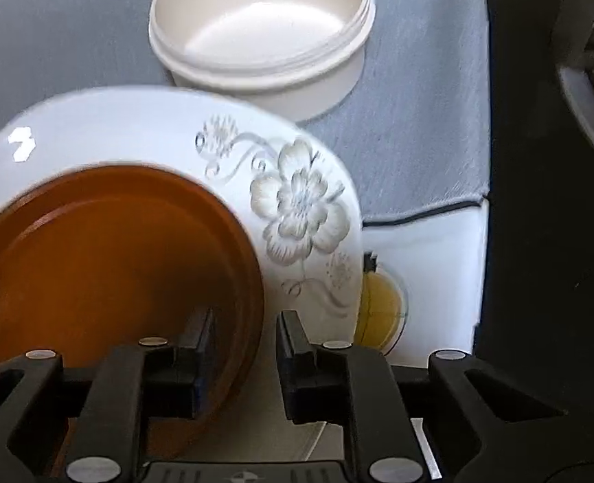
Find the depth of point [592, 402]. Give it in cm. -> Approximately 18.8 cm
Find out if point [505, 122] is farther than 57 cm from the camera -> No
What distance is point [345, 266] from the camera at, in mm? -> Approximately 190 mm
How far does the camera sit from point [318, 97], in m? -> Approximately 0.260 m
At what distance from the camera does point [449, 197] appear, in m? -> Approximately 0.214 m
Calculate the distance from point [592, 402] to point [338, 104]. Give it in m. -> Approximately 0.201 m
